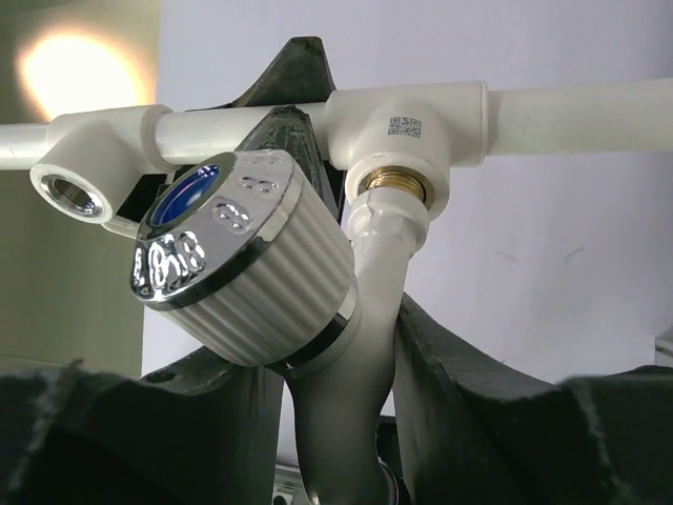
- distance from camera to the spot at pixel (167, 95): 844 mm
- measured distance the spot at pixel (97, 283) to the spot at pixel (348, 312): 1259 mm
- lens-to-spot at pixel (455, 271) distance: 684 mm
- the spot at pixel (53, 345) depth value: 1169 mm
